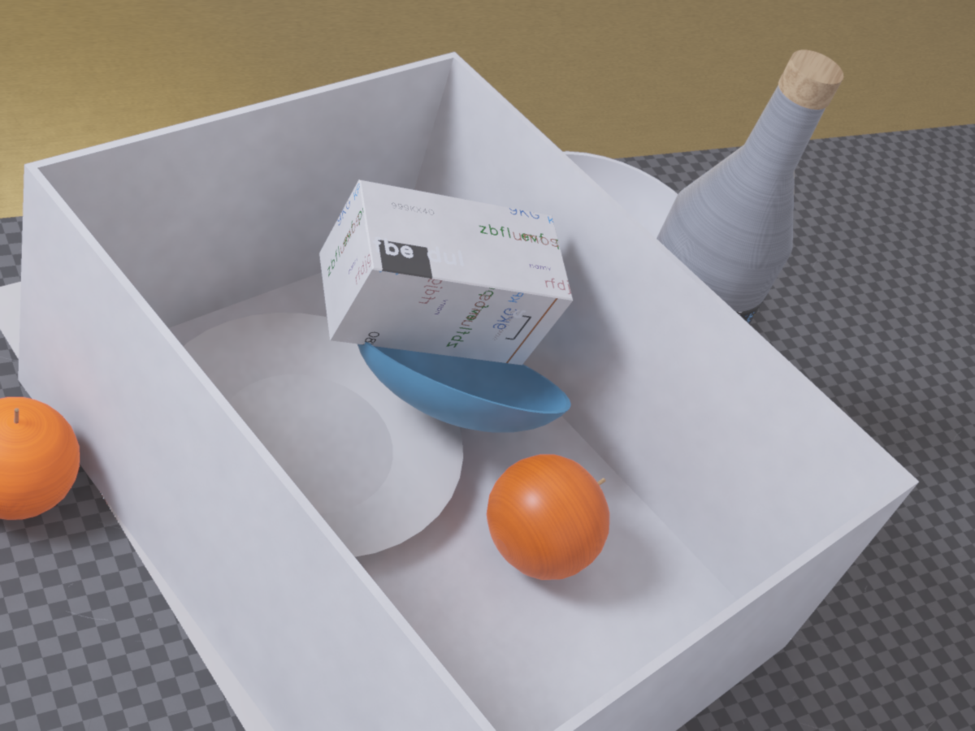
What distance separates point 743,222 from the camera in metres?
0.76

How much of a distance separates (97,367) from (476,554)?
0.25 metres

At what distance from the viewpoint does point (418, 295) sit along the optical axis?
759 millimetres

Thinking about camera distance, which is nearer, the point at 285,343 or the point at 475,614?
the point at 475,614

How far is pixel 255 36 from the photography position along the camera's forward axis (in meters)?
2.58

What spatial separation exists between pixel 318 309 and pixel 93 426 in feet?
0.70

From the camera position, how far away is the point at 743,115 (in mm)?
2867

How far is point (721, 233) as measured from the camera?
0.77 meters

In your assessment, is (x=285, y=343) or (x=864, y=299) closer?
(x=285, y=343)

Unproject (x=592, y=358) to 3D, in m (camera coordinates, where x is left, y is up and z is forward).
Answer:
(-0.068, 0.004, 0.866)

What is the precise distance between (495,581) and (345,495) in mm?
104

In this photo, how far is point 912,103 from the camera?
10.174 ft

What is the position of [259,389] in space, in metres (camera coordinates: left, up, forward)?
(0.145, -0.015, 0.848)

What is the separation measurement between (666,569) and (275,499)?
0.32 meters

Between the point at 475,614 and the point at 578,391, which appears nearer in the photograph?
the point at 475,614

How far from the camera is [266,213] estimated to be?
0.85 meters

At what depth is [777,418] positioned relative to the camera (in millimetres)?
766

